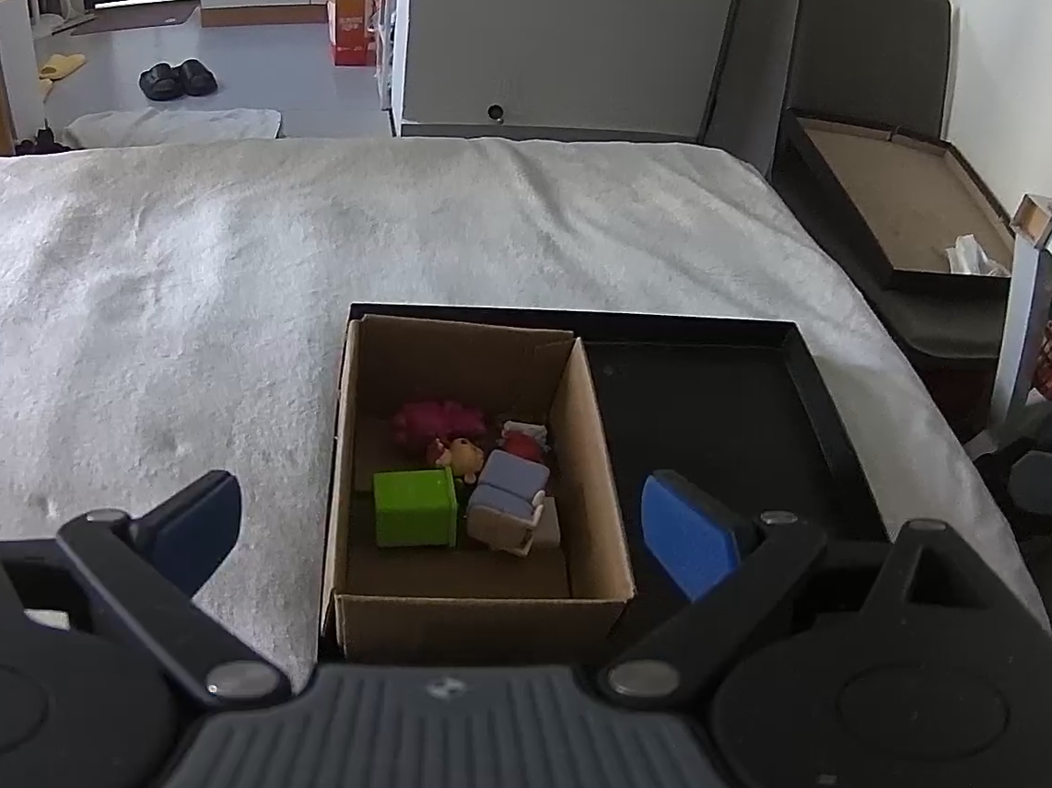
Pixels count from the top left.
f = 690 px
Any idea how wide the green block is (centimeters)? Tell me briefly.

The green block: about 4.6 cm.

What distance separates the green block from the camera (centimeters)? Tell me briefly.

It's about 37.5 cm away.

